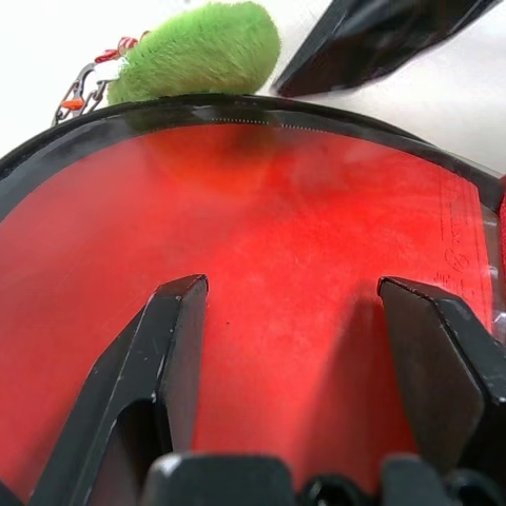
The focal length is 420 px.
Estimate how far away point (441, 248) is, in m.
0.12
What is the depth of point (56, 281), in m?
0.11
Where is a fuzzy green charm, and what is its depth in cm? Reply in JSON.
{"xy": [219, 47], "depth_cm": 14.7}
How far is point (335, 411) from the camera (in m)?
0.10
